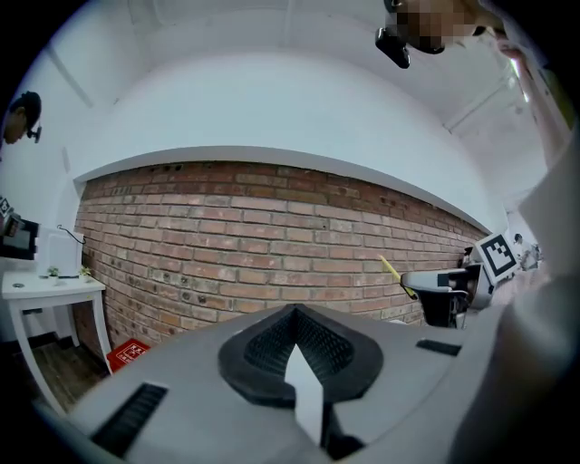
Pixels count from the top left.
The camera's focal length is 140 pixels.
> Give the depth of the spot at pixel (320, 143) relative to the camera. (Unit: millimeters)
479
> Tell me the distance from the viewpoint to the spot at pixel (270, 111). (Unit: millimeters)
482
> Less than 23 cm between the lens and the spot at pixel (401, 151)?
nope
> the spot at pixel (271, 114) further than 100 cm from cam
nope
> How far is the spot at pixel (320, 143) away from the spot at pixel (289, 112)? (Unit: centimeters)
22.1
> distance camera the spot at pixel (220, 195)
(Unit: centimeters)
53.6
